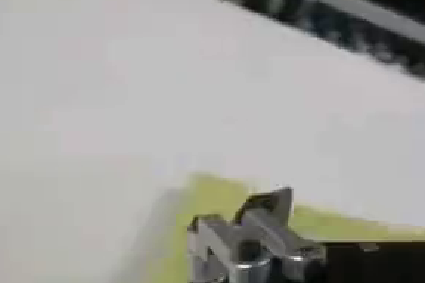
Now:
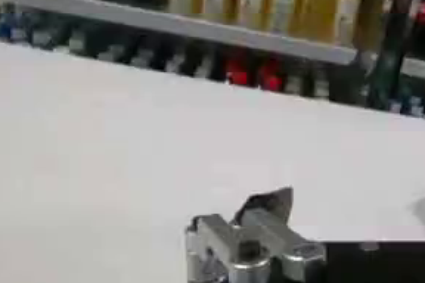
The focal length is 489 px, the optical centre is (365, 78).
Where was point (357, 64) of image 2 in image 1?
out of view
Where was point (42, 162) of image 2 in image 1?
out of view
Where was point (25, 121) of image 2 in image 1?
out of view
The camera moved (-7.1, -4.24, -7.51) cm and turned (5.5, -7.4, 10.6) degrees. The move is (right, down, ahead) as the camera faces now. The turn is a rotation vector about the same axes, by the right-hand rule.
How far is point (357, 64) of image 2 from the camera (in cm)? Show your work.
In image 1: out of view, so can't triangulate
Estimated depth: about 112.1 cm
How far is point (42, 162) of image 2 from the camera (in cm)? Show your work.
In image 1: out of view, so can't triangulate
Estimated depth: about 45.4 cm
